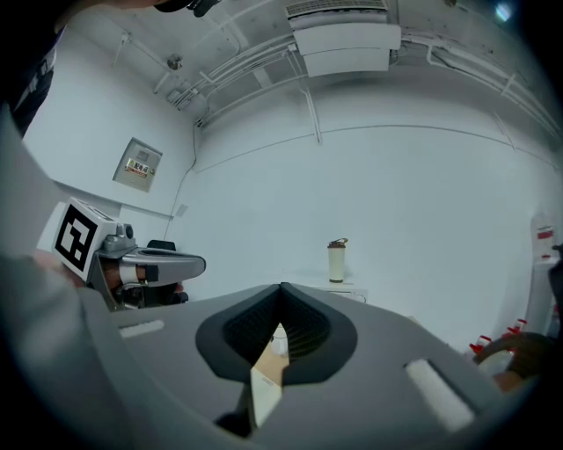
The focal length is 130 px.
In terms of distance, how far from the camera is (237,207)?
120.3cm

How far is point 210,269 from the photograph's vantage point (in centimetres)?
119.7

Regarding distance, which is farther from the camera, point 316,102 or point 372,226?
point 316,102

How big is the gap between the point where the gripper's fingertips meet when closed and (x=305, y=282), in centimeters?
83.2

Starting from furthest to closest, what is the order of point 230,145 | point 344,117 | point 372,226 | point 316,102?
point 230,145 → point 316,102 → point 344,117 → point 372,226

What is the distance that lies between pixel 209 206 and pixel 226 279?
81.4cm

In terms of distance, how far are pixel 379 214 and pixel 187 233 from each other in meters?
1.949

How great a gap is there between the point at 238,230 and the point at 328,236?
0.749 meters

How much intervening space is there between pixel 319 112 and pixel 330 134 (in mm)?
332

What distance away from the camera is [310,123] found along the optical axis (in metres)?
1.083

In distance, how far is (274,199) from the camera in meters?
1.060

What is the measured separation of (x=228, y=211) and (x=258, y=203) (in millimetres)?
346

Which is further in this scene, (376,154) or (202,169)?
(202,169)

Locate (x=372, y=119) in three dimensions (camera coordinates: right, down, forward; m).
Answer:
(0.793, -0.877, 0.849)

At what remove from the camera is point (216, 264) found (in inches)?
46.22

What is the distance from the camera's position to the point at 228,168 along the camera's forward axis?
1.381 m

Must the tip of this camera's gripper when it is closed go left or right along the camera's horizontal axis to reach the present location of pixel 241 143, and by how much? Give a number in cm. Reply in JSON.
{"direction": "left", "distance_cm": 45.4}

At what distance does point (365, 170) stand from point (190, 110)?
2533mm

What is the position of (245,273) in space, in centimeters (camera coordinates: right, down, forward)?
(-29.0, 43.7, 103.1)

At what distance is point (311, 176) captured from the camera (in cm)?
97.4

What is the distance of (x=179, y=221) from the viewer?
1.542 m

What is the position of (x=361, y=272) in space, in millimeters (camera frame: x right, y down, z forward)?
(494, 318, 720)

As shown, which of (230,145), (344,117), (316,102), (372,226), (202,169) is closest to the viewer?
(372,226)

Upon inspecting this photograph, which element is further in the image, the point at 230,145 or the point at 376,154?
the point at 230,145

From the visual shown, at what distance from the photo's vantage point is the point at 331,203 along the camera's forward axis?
0.878 metres

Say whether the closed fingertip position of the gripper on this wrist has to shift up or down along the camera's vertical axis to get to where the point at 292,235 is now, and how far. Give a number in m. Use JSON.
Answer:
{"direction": "down", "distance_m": 0.050}

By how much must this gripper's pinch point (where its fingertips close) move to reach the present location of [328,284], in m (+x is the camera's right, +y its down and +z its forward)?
(0.233, 0.250, 0.471)
